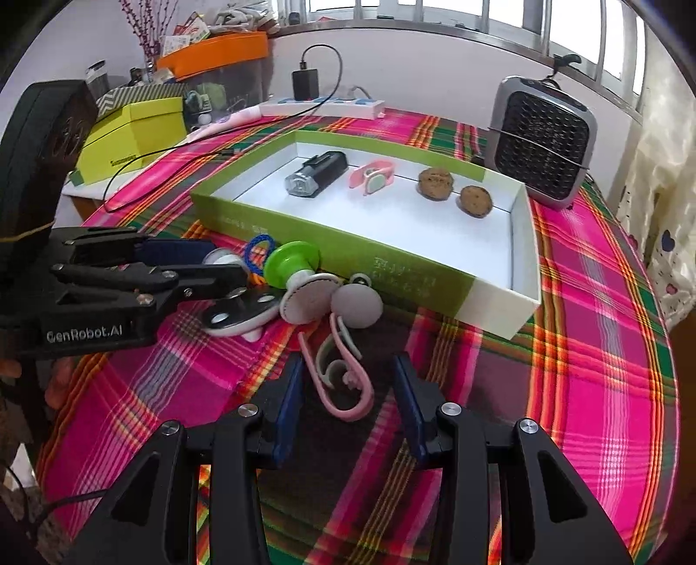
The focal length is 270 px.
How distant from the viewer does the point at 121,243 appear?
0.120 metres

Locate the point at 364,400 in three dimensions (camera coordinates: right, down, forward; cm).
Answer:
(0.7, 4.3, 9.9)

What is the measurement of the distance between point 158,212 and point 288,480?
27.4cm

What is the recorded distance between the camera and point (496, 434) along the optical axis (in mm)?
67

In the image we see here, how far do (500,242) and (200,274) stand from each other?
0.668 ft

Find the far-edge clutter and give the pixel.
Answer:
(195, 39)

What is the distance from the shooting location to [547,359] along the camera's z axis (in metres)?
0.121

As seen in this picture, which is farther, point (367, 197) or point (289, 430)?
point (367, 197)

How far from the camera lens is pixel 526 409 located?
0.105 meters

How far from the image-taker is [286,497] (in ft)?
0.283

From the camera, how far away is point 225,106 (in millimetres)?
462

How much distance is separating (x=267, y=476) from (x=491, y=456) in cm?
8.9

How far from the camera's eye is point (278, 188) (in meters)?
0.228

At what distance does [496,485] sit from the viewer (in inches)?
3.29

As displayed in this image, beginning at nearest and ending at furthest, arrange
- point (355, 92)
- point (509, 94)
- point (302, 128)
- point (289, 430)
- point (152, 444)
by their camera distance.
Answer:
point (152, 444)
point (289, 430)
point (509, 94)
point (302, 128)
point (355, 92)

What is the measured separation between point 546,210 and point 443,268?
0.212 m

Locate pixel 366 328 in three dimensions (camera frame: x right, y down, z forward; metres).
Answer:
(0.011, 0.019, 0.139)

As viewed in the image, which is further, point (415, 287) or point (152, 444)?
point (415, 287)
